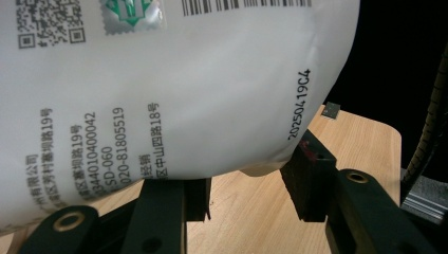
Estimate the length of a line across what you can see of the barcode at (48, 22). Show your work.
Actual span ≈ 1.6 cm
Endpoints: (17, 24), (82, 20)
Span in pixels = √((82 − 17)² + (24 − 20)²) = 65 px
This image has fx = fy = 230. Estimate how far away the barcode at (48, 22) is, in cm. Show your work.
Distance from the camera = focal length × actual span / span in pixels = 230 × 1.6 / 65 = 5.7 cm
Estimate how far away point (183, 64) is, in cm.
5.9
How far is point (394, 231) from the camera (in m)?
0.051
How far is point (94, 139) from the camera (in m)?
0.060
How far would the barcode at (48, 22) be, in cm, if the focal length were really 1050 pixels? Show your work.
Distance from the camera = focal length × actual span / span in pixels = 1050 × 1.6 / 65 = 25.8 cm
